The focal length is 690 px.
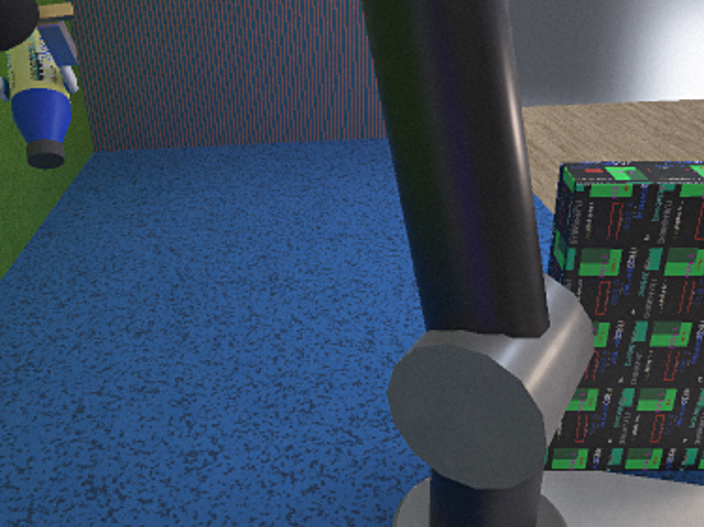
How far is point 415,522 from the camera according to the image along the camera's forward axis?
56.6 centimetres

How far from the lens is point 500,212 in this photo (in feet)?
1.334

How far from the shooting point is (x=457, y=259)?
41.8cm

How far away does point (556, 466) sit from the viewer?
2.156 feet

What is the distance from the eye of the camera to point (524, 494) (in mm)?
492

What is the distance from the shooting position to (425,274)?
1.442 feet

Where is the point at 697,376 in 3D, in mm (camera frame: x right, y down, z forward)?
(303, 99, 606)

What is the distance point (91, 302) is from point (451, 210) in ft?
2.316

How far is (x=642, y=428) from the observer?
24.97 inches

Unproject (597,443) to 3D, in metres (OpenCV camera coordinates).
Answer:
(0.229, 0.167, 0.643)

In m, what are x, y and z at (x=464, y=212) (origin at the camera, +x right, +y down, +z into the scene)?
(0.066, -0.030, 0.404)

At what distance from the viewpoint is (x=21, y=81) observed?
23.52 inches

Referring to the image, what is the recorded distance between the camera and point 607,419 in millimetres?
630
